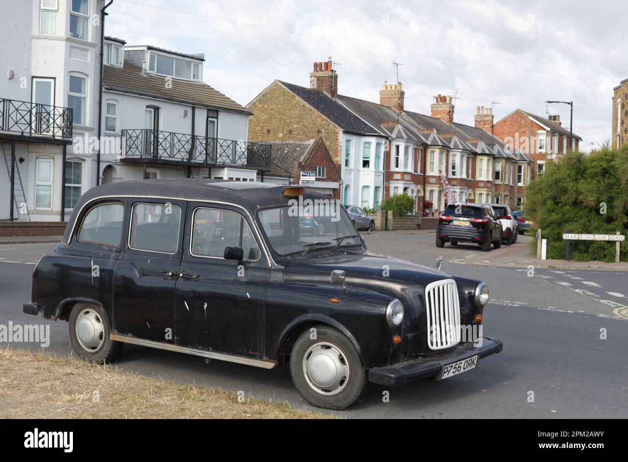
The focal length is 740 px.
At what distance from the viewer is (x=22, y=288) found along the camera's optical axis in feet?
42.7

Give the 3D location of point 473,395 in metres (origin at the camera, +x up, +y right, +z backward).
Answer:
(-1.52, 1.47, -6.82)

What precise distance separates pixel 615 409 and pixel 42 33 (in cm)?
3008

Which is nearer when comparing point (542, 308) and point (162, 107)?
point (542, 308)

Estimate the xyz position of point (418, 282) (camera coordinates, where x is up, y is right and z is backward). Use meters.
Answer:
(-0.44, 0.89, -6.29)

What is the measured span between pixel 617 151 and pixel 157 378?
21180mm

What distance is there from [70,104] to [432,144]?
3650 cm

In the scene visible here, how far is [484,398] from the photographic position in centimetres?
675

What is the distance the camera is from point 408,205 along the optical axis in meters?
50.5

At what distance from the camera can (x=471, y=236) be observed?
28609 millimetres

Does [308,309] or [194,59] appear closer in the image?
[308,309]

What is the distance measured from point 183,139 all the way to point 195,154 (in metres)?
1.04

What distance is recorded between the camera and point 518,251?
2908 cm

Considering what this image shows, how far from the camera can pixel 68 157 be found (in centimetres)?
3195

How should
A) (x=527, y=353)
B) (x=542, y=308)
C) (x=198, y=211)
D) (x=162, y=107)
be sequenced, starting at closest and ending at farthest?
1. (x=198, y=211)
2. (x=527, y=353)
3. (x=542, y=308)
4. (x=162, y=107)

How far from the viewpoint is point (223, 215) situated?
275 inches

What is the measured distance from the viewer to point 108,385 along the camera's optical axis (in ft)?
21.6

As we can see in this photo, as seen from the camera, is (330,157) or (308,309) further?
(330,157)

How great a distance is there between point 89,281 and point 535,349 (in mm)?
5321

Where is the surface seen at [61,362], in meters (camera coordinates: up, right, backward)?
(-1.34, -2.56, -7.48)

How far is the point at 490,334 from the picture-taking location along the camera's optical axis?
983 centimetres

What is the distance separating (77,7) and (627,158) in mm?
23250

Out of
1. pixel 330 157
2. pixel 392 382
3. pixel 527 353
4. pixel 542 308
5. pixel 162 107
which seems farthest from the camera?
pixel 330 157
